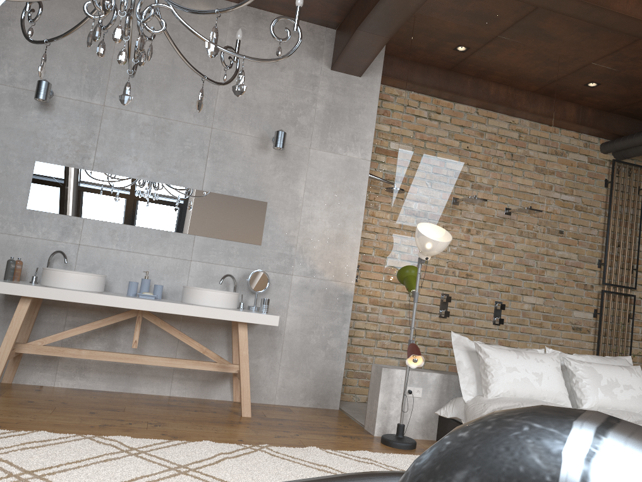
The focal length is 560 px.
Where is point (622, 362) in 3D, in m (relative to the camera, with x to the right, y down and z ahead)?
(2.48, 1.00, 4.63)

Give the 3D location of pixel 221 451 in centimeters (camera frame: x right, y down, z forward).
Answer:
(-56, 118, 314)

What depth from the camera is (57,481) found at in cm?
243

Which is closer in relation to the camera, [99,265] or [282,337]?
[99,265]

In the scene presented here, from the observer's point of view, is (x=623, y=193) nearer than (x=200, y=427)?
No

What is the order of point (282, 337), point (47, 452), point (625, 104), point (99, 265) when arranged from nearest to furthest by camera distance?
point (47, 452), point (99, 265), point (282, 337), point (625, 104)

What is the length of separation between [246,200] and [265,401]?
171 cm

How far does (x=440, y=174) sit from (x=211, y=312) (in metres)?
2.13

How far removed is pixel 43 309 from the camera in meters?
4.30

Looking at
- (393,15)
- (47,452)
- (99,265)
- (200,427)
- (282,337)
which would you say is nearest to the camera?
(47,452)

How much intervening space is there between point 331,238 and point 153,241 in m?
1.51

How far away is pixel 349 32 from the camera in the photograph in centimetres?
464

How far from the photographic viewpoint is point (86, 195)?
442 centimetres

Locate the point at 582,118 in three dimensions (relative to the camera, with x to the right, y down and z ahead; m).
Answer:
(2.33, -1.09, 5.01)

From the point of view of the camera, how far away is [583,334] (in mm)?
4876

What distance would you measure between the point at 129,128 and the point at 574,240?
153 inches

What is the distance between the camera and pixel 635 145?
515cm

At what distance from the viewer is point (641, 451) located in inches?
13.6

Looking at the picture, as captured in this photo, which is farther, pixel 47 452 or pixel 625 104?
pixel 625 104

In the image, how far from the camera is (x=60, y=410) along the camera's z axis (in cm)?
363

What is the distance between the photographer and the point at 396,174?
14.7 feet

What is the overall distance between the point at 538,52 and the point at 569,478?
5217mm

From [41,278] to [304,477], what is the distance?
2407 mm
